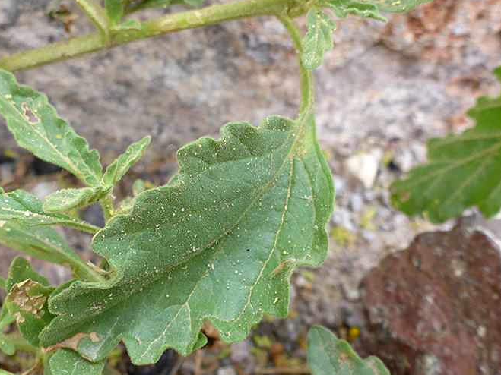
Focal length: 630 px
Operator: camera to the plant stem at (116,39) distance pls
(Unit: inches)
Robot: 5.5
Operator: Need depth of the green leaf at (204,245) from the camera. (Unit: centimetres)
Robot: 11.5
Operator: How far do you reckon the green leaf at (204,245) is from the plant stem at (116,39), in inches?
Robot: 2.2
